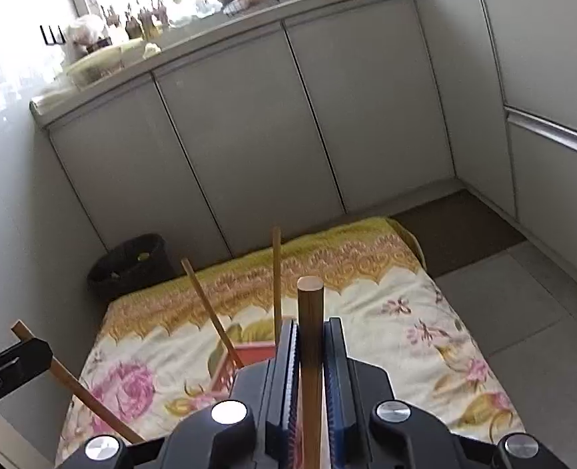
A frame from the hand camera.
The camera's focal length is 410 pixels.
> Point (177, 205) and point (414, 430): distance?
a. 234.0 centimetres
b. 68.5 centimetres
c. 126.6 centimetres
d. 432.6 centimetres
c
> From where the camera is, is point (45, 40) the more distant one compared to point (482, 408)?
a. No
b. Yes
b
> Order point (177, 205) and point (414, 430) by distance to the camera: which is closest?
a. point (177, 205)
b. point (414, 430)
b
> What is the direct line distance between point (45, 40) and point (482, 408)?
a. 166.1 centimetres
b. 111.1 centimetres
c. 248.3 centimetres
a
